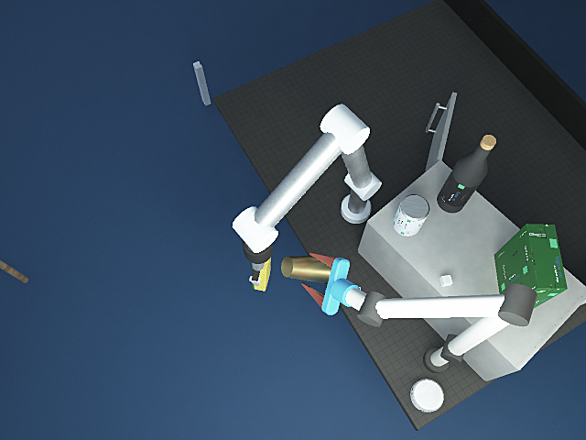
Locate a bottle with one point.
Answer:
[465, 177]

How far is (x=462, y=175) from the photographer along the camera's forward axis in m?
1.211

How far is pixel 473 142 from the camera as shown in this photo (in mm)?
1736

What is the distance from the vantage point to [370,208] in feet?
5.222

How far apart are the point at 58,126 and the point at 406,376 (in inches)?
84.23

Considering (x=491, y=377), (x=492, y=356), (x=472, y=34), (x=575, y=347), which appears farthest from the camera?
(x=575, y=347)

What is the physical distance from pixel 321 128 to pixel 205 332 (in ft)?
4.402

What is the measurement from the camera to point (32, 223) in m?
2.364

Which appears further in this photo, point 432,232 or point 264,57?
point 264,57

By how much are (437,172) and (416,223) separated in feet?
0.787

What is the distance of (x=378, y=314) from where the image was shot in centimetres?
103.0

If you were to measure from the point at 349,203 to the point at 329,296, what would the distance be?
476 millimetres

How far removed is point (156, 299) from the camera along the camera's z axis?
2213 mm

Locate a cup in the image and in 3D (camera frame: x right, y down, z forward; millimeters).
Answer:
(305, 269), at (30, 120, 1231)

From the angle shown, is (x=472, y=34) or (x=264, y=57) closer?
(x=472, y=34)

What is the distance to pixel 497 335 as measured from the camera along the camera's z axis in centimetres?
123.8

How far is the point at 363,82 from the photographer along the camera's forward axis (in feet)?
6.043

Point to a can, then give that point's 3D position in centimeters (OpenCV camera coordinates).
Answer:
(427, 395), at (36.4, 47.6, 135.9)

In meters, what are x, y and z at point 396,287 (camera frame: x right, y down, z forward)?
(0.310, 0.201, 1.493)

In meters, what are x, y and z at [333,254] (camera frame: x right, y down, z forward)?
(0.127, 0.107, 1.564)
